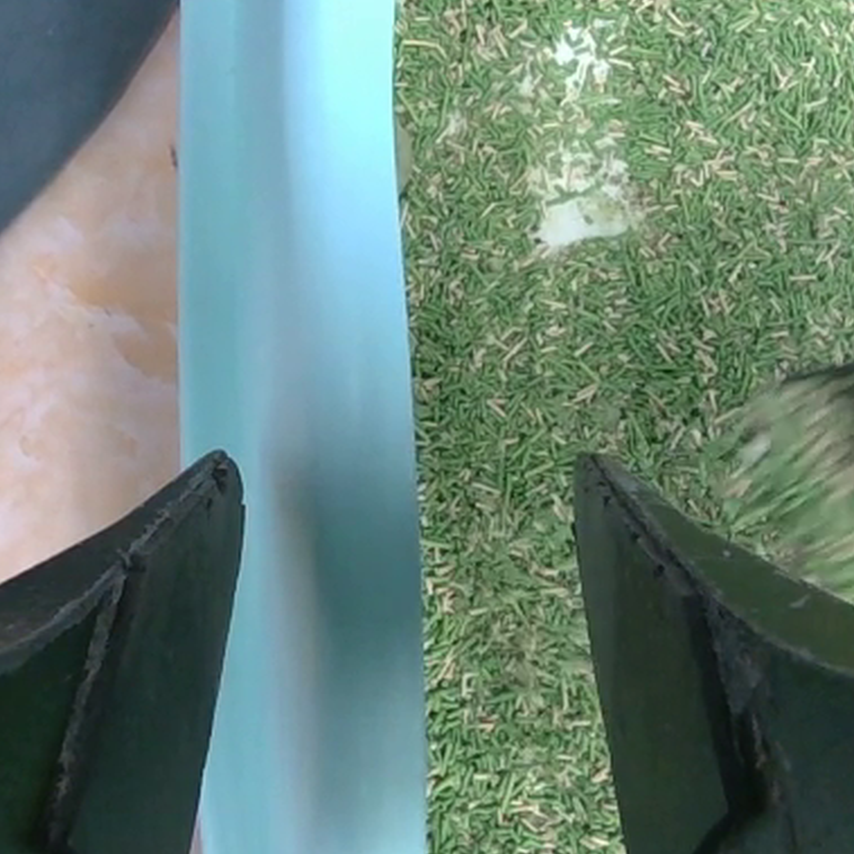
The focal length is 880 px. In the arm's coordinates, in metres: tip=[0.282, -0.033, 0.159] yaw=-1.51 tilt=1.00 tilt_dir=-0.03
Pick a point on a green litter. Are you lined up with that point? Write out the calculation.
Green litter: at (710, 172)
Where the gripper would land if lowered straight down: (408, 477)
Gap right in the picture: about 0.120 m
Gap up in the picture: about 0.103 m
Picture right, in the arm's axes = (cos(yaw), sin(yaw)) = (cos(-1.51), sin(-1.51)) = (0.061, -0.998)
Picture up, in the arm's axes = (-sin(yaw), cos(yaw)) = (0.998, 0.061)
Move = gap right * picture right + gap up * picture up = 0.120 * (0.061, -0.998) + 0.103 * (0.998, 0.061) = (0.110, -0.113) m
Target = tip + move = (0.282, -0.033) + (0.110, -0.113) = (0.392, -0.146) m
Length of the move = sqrt(0.110^2 + (-0.113)^2) = 0.158 m
Lined up (within 0.02 m)? 0.158 >= 0.02, so no
